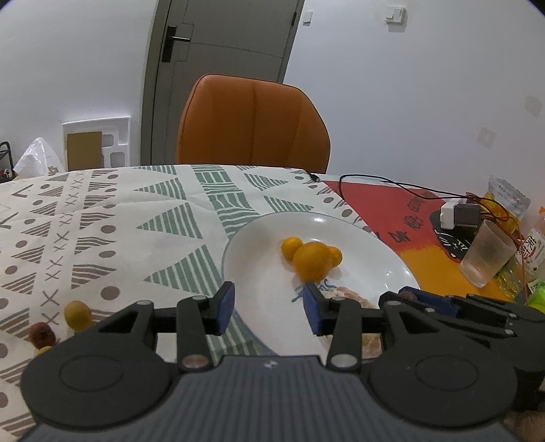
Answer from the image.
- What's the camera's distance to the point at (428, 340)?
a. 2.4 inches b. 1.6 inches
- a
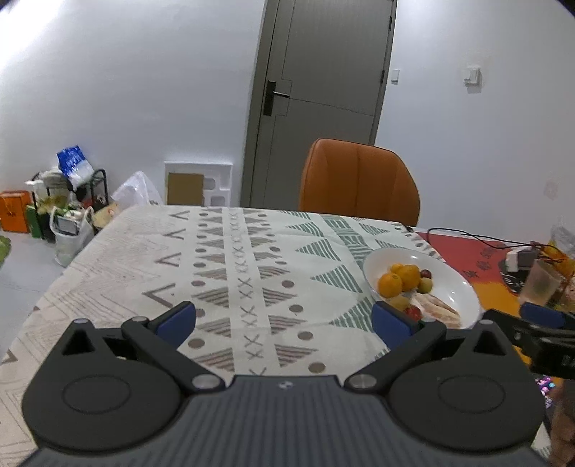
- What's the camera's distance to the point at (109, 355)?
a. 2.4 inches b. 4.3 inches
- a
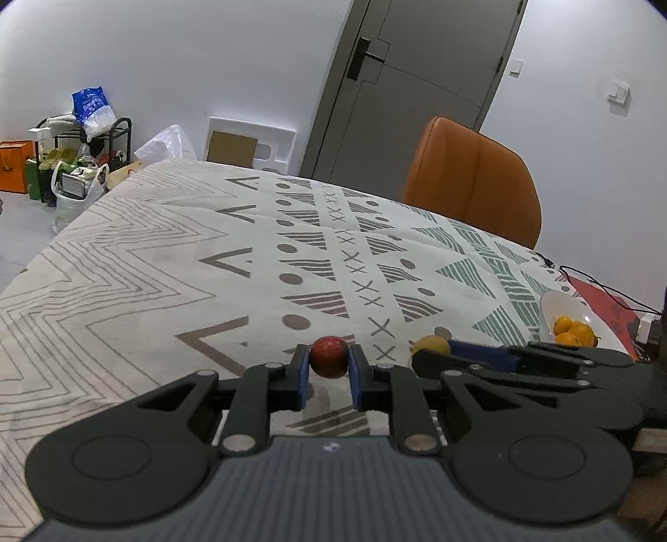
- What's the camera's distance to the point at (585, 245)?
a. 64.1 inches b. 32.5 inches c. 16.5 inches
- b
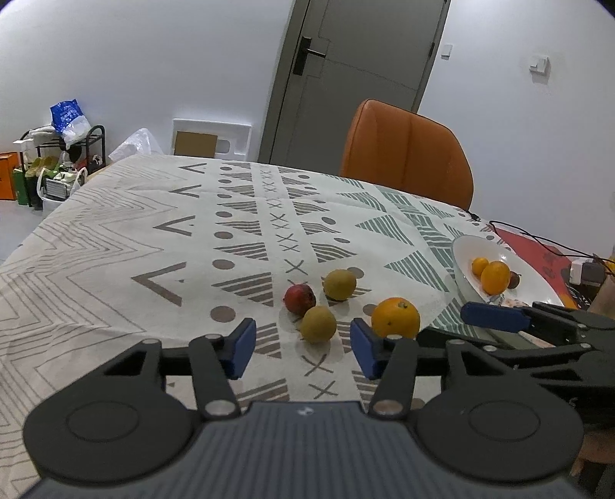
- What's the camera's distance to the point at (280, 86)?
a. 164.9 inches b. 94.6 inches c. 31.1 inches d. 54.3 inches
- d
